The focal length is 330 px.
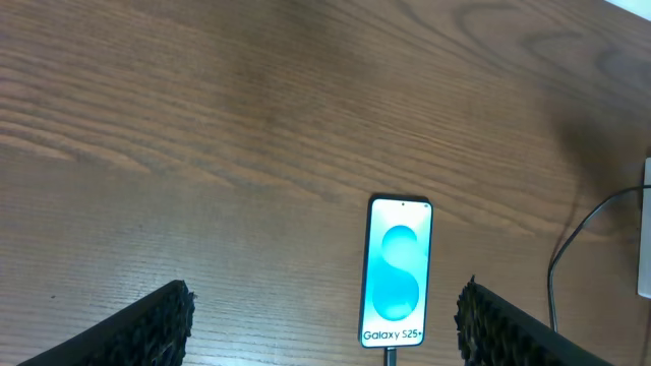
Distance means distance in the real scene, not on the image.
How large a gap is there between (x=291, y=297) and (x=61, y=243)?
20.2 centimetres

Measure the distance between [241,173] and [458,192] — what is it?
24.7 cm

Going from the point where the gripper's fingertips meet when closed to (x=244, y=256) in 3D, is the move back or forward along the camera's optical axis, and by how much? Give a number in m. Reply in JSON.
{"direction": "forward", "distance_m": 0.218}

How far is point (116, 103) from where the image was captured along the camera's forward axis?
0.28 meters

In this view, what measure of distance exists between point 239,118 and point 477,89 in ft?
0.94

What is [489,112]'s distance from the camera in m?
0.41

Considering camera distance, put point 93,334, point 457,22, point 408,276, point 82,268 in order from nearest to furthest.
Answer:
point 93,334 → point 82,268 → point 408,276 → point 457,22

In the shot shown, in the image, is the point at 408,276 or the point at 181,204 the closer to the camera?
the point at 181,204

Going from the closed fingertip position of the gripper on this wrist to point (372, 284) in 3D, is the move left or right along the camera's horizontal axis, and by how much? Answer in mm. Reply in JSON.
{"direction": "right", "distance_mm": 47}

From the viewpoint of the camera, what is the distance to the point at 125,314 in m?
0.07

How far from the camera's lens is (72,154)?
274 millimetres

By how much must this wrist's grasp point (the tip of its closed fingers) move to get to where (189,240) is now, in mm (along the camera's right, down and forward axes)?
(-125, 18, 204)

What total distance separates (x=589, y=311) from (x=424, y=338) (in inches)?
10.17

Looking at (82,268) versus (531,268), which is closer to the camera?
(82,268)

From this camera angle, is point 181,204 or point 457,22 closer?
point 181,204

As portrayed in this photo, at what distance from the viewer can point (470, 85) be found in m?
0.40

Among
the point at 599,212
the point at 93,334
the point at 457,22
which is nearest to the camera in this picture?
the point at 93,334

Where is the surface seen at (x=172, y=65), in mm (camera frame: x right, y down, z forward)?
(-142, -107, 300)

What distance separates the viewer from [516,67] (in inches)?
16.56

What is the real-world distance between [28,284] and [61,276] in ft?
0.07

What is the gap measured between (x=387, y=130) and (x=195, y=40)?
210mm

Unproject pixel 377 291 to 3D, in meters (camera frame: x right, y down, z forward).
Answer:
(0.051, 0.112, 0.343)

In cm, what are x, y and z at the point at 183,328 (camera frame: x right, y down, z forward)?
(-4.1, 4.1, 9.2)

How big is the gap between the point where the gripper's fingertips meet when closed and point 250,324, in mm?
251

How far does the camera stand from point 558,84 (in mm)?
442

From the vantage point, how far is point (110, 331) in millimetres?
64

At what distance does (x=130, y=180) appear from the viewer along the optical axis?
287 mm
